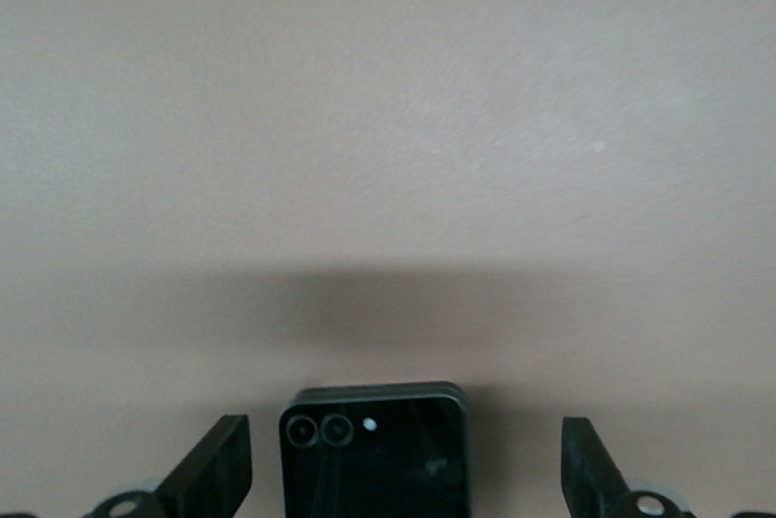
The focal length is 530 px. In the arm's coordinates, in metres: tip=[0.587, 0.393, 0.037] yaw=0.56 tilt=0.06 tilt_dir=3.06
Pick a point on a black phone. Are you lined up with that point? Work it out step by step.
Black phone: at (373, 454)
Spot straight below the gripper: (413, 402)
Gap right in the image: about -0.015 m
Gap up in the image: about -0.018 m
Image right, in the arm's axes = (cos(yaw), sin(yaw)) = (cos(0.56), sin(0.56)) = (0.847, 0.531)
Image up, in the arm's axes = (-sin(yaw), cos(yaw)) = (-0.531, 0.847)
Move = gap right * image right + gap up * image up = -0.015 * (0.847, 0.531) + (-0.018) * (-0.531, 0.847) = (-0.003, -0.023) m
New position = tip + move = (0.587, 0.393) + (-0.003, -0.023) = (0.584, 0.370) m
Distance to move = sqrt((-0.003)^2 + (-0.023)^2) = 0.023 m
Lined up (within 0.02 m)? 0.023 >= 0.02, so no
